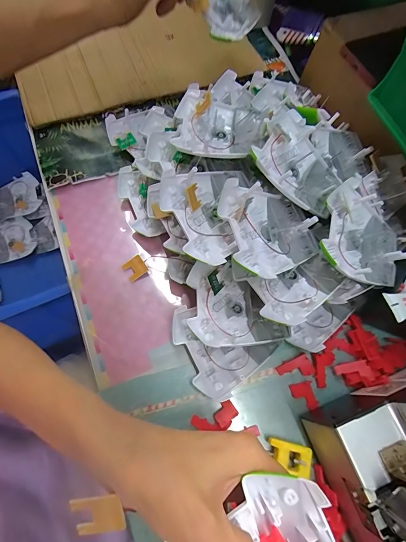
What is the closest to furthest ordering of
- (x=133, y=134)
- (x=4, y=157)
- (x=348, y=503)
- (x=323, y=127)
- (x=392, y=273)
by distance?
(x=348, y=503) → (x=392, y=273) → (x=323, y=127) → (x=133, y=134) → (x=4, y=157)

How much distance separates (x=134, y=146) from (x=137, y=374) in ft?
0.977

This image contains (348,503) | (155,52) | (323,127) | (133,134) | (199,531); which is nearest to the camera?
(199,531)

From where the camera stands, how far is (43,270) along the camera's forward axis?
2.186ft

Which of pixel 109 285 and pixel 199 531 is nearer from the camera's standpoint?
pixel 199 531

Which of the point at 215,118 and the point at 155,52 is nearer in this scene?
the point at 215,118

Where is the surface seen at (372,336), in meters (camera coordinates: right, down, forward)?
(0.189, 0.073, 0.328)

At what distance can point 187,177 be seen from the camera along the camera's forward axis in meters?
0.293

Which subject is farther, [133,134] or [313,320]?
[133,134]

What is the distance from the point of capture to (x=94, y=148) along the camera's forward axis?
0.418 metres

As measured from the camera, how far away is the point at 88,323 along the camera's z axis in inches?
13.20

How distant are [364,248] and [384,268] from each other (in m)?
0.031

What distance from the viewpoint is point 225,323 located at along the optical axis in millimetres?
309

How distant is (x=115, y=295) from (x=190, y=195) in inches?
5.90

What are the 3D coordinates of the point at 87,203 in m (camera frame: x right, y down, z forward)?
(-0.150, -0.088, 0.384)

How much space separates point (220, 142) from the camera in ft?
1.100

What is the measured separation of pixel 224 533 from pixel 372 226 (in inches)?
12.09

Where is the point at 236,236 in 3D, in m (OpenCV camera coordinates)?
(0.031, -0.032, 0.277)

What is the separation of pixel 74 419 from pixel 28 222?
63.8cm

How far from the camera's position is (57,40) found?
29.6 centimetres

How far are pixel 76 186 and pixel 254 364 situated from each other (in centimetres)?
31.8

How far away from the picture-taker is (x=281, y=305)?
11.26 inches

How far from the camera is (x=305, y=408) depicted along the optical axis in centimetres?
31.5
